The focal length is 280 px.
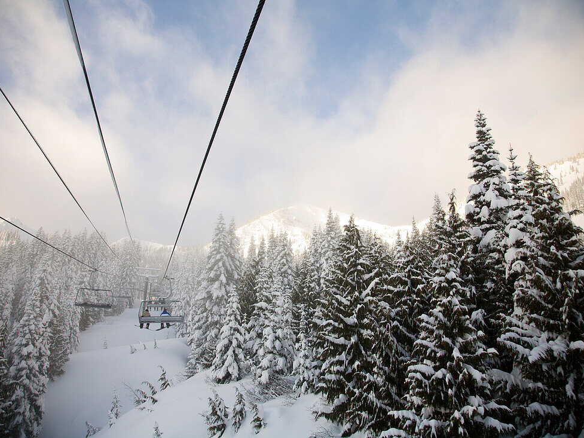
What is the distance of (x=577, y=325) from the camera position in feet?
33.0

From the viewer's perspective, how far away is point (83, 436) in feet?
108

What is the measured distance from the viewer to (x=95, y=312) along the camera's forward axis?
66334 mm

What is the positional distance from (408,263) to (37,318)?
41.4 metres

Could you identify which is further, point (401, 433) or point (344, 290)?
point (344, 290)

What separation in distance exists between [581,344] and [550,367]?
129cm

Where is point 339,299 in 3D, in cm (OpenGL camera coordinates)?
(278, -477, -1662)

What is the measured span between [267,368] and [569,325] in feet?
67.2

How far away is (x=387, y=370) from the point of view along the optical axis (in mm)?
14161

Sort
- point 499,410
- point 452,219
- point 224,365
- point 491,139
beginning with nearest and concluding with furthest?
point 499,410 → point 452,219 → point 491,139 → point 224,365

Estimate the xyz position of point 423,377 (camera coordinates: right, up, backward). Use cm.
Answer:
(520, -630, -1130)

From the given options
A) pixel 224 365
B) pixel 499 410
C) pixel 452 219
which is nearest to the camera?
pixel 499 410

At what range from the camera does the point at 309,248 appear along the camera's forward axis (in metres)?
42.6

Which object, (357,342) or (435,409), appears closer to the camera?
(435,409)

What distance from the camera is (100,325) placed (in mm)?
64013

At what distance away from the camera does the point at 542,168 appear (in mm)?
12205

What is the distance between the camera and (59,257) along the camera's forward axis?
60.2 m

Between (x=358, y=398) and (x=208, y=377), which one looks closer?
(x=358, y=398)

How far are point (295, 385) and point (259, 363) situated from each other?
4.54 meters

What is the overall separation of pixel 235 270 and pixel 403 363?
25.2 meters

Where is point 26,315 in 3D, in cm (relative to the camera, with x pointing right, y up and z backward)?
(-3093, -1131, -3210)

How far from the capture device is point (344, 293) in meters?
17.3

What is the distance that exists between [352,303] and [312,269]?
1833cm
